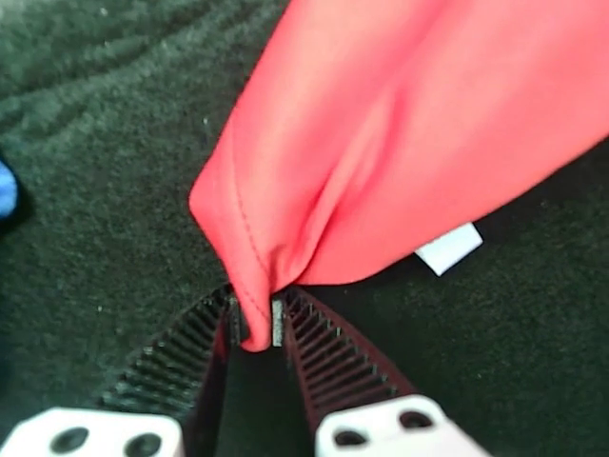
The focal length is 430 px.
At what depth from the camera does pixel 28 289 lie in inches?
5.62

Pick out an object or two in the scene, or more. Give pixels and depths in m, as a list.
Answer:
- red shirt (400, 143): 0.117 m

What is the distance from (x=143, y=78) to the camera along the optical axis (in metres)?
0.119

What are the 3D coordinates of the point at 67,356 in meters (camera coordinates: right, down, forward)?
(-0.083, 0.045, 0.152)

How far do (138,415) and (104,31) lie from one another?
97mm

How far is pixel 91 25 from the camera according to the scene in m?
0.114

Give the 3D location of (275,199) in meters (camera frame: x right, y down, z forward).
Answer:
(-0.007, -0.008, 0.116)

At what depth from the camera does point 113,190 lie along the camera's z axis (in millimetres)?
130

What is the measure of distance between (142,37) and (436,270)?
110 mm

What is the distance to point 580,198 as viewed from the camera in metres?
0.129

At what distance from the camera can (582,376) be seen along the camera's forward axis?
0.500 ft

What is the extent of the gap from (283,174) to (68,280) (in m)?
0.083

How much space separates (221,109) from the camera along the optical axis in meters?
0.122

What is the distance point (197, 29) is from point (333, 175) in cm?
5.3

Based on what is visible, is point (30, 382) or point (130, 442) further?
point (30, 382)

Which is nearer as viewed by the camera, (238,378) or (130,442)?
(130,442)

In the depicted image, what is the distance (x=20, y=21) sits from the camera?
4.47 inches

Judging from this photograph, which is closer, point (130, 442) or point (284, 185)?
point (130, 442)
